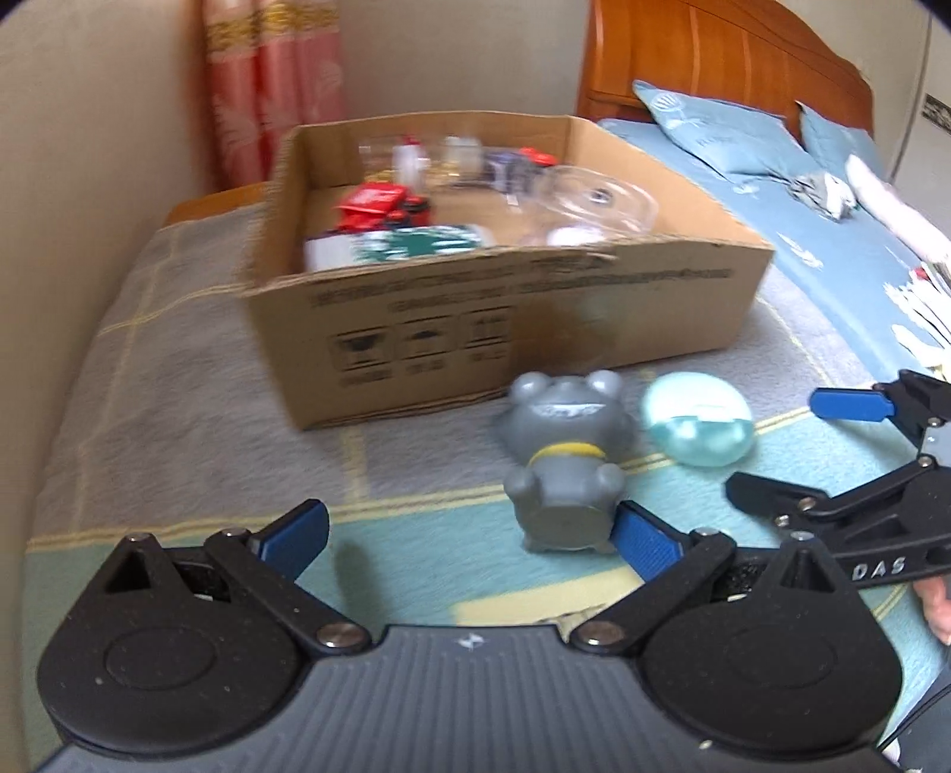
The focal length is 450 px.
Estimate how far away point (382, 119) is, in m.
0.301
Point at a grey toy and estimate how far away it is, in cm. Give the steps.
Location: (569, 430)
Endpoints: (566, 377), (566, 550)
Apparent size = 550 - 377 = 173 px
True size: about 6.3 cm
Depth = focal length * true size / apparent size = 450 * 6.3 / 173 = 16.4 cm
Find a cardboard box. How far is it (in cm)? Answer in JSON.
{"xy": [421, 333], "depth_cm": 16.4}
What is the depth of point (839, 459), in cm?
19.4
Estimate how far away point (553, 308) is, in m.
0.174
